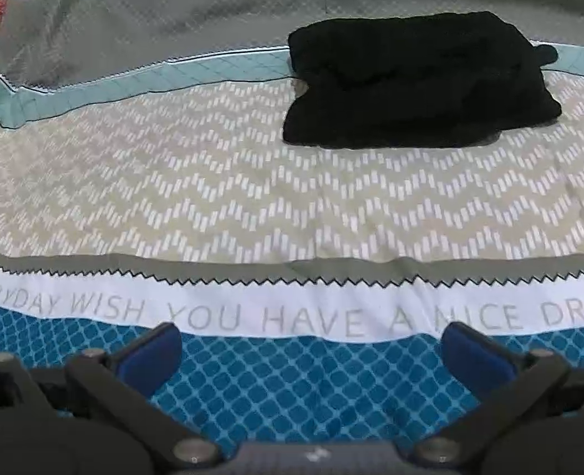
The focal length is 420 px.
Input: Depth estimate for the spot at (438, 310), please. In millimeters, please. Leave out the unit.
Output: 245
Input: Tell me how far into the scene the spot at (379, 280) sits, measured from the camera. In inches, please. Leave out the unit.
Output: 11
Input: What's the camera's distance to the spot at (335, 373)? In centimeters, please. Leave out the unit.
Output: 23
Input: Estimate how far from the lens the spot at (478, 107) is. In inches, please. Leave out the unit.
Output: 13
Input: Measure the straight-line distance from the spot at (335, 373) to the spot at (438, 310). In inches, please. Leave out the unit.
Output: 3
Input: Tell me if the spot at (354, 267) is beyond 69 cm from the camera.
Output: no
